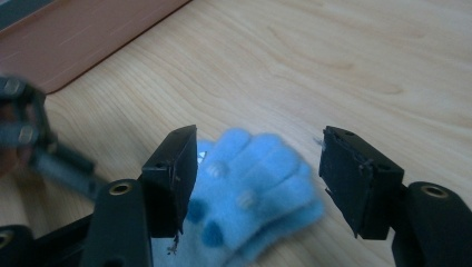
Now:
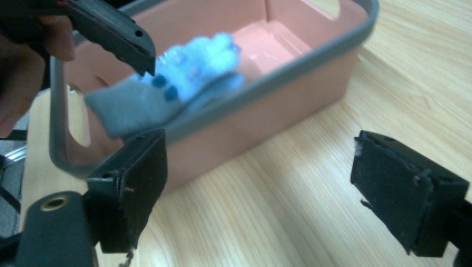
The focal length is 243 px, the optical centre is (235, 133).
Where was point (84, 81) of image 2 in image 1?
out of view
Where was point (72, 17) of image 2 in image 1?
moved
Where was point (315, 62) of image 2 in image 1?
out of view
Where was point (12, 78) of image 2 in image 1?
moved
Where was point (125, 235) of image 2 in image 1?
on the gripper
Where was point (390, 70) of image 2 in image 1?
out of view
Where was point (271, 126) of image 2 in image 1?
[141, 13]
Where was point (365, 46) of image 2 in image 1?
out of view
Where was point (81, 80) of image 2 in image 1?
out of view
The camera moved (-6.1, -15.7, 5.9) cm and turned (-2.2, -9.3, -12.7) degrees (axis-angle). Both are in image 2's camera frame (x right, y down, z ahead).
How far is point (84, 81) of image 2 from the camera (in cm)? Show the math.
Match in image 1: out of view, so can't triangulate
Depth by eye ≈ 26.7 cm
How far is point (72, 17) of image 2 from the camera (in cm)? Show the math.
Match in image 1: it moved, so can't triangulate
Depth by eye ≈ 11.3 cm
